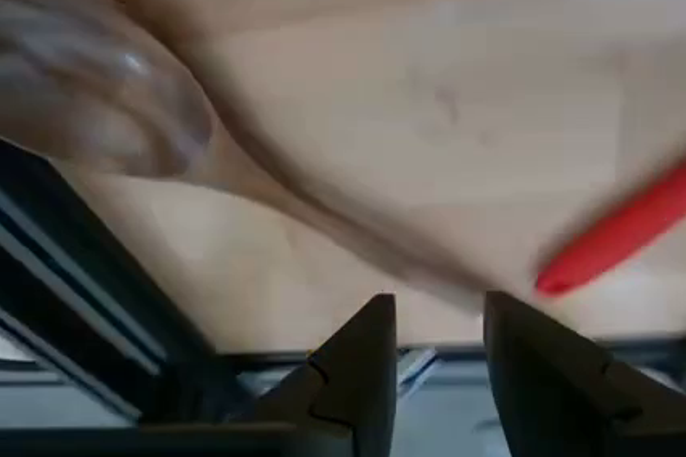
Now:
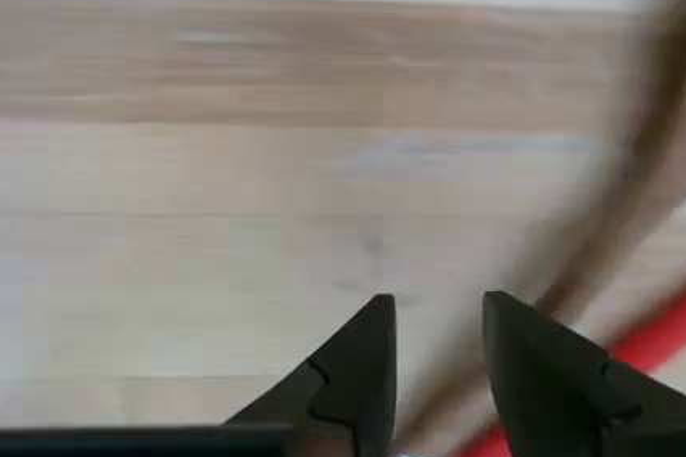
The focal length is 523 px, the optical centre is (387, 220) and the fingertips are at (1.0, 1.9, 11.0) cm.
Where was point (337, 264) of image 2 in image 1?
[413, 114]
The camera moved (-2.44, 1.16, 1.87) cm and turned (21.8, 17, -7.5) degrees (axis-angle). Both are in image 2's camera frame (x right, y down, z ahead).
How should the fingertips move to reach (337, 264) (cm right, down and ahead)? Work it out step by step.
Match in image 1: (413, 114)
Lens distortion: small
Corrected for the turn = (413, 114) rotated by (-21.8, -17, 7.5) degrees = (254, 310)
Disparity in x = 254 − 337 = -83 px
Pixels from centre = 254 − 387 = -133 px
Depth = (focal length × move right − pixels from centre × move ahead) / disparity = (523 × (-2.44) − (-133) × 1.87) / (-83) = (-1276.12 − (-248.71)) / (-83) = -1027.41 / (-83) = 12.4 cm
Right of the camera = (x − centre x) × depth / focal length = (337 − 387) × 12.4 / 523 = -1.2 cm
Down from the camera = (y − centre y) × depth / focal length = (264 − 220) × 12.4 / 523 = 1.0 cm
From the fingertips = (right, down, depth) − fingertips = (-1.2, 1.0, 12.4) − (1.0, 1.9, 11.0) = (-2.2, -0.9, 1.4) cm
Between the fingers? no
